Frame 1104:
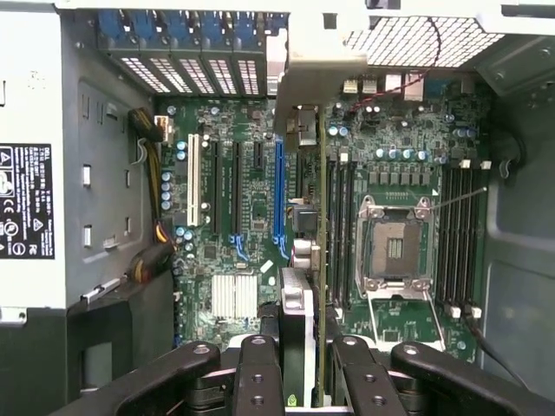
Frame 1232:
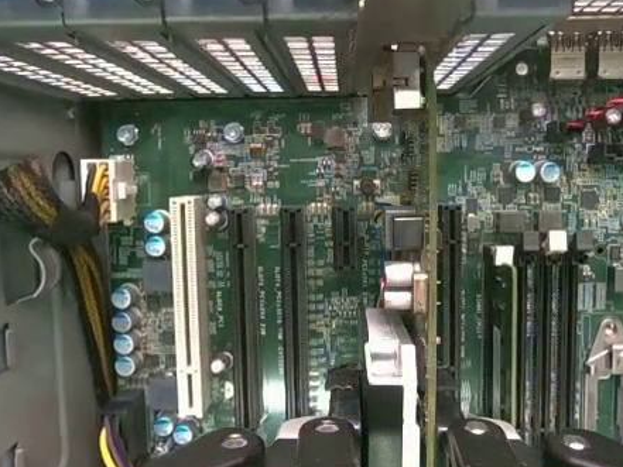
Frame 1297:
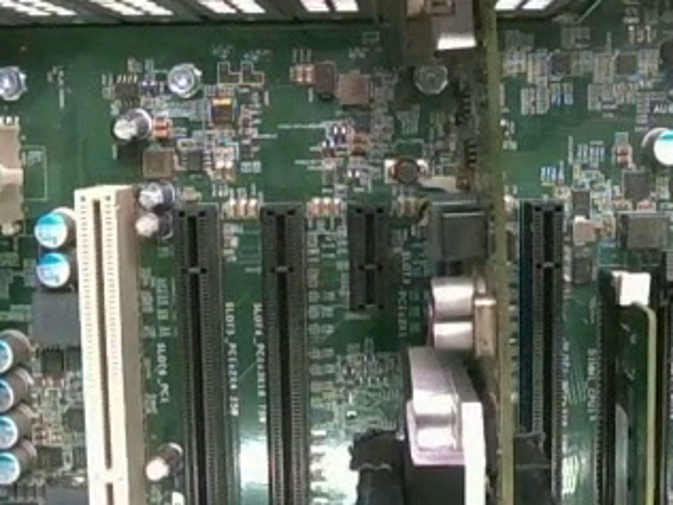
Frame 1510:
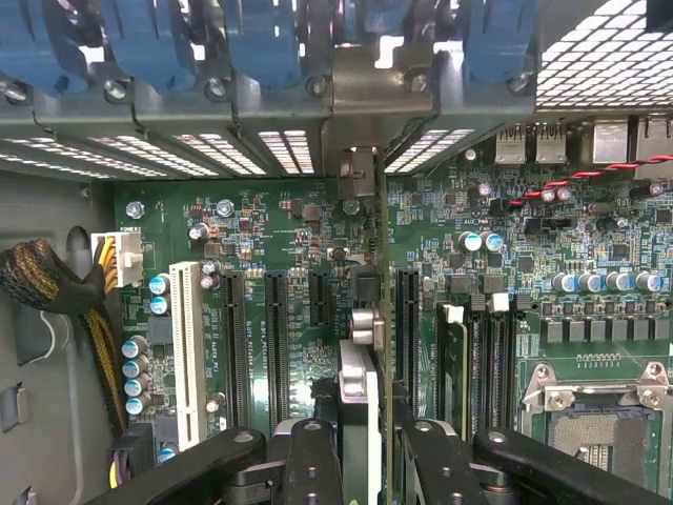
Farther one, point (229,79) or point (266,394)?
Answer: point (266,394)
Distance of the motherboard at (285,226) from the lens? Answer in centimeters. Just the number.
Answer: 19.4
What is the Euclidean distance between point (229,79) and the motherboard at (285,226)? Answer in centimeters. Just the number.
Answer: 11.4
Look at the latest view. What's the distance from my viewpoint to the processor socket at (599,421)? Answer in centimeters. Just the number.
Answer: 20.2
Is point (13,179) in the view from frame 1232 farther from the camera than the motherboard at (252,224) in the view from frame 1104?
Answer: No
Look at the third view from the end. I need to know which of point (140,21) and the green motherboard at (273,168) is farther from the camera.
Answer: green motherboard at (273,168)
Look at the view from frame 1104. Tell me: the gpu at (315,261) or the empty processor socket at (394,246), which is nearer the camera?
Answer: gpu
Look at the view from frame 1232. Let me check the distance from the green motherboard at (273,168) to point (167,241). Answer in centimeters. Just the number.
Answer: 5.0
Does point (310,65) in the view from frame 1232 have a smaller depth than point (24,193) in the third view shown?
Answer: Yes
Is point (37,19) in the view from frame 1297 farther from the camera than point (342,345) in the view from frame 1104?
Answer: Yes
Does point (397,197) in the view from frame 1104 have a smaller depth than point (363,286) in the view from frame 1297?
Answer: No
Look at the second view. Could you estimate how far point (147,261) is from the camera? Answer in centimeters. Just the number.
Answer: 22.5
